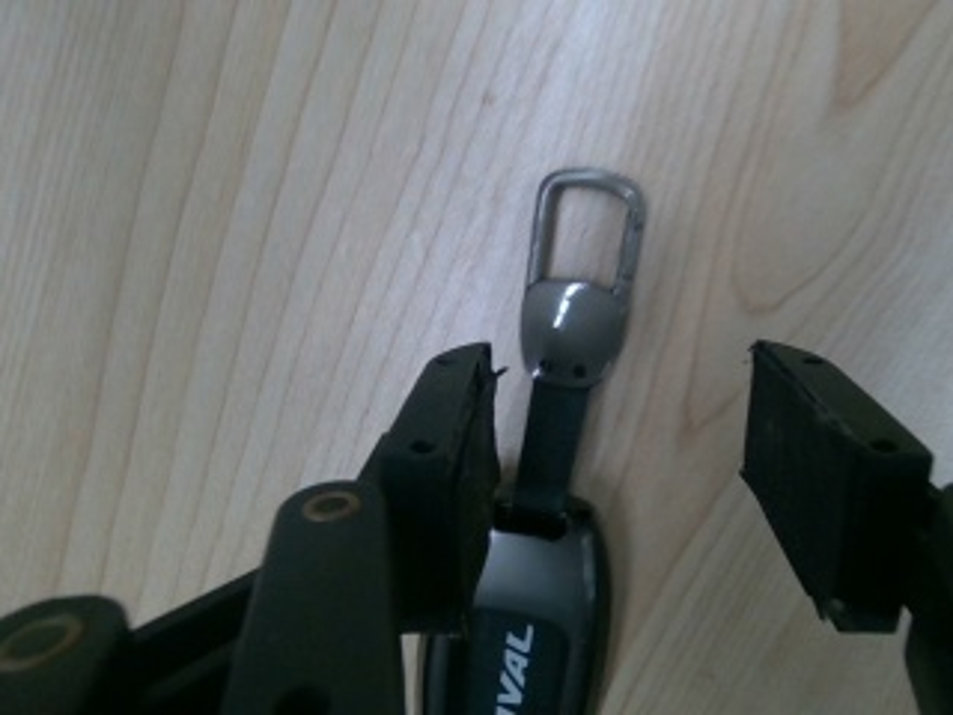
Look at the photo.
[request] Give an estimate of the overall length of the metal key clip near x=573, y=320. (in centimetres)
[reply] ~4.3 centimetres.
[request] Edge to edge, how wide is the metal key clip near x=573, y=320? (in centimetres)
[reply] ~2.1 centimetres.
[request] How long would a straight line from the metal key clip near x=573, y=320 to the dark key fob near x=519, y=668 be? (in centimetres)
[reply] ~7.9 centimetres.
